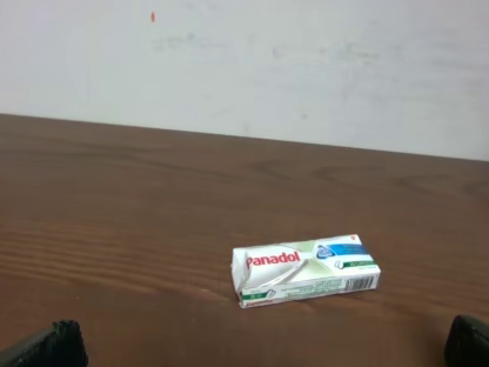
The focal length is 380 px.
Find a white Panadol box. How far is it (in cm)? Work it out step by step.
Pixel: (289, 271)
Endpoints: (232, 279), (372, 258)
Span in the image = sqrt((372 - 232)^2 + (279 - 258)^2) = 142 px
Real span: about 12.2 cm
Distance = focal length * real span / span in the image = 380 * 12.2 / 142 = 32.6 cm
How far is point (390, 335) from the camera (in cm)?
30.2
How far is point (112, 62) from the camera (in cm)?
56.7
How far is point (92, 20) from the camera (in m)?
0.536
